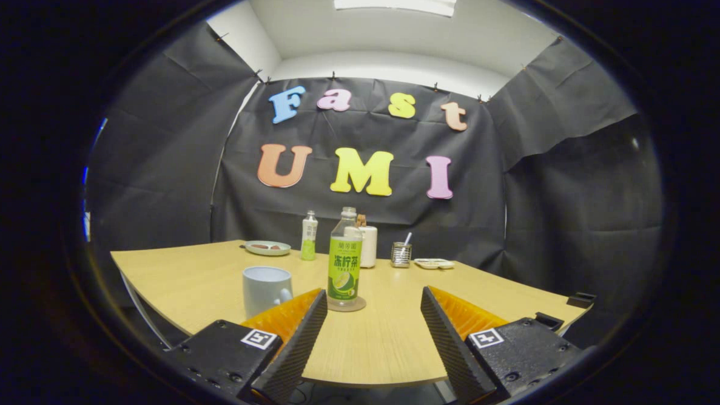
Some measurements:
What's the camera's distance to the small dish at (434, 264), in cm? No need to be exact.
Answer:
Roughly 69cm
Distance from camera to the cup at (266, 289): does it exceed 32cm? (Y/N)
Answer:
N
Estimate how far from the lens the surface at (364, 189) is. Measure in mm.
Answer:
Roughly 1030mm
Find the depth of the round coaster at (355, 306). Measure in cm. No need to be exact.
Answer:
Roughly 32cm
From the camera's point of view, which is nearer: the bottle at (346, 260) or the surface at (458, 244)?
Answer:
The bottle at (346, 260)
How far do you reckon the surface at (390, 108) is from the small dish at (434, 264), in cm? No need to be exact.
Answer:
Roughly 107cm
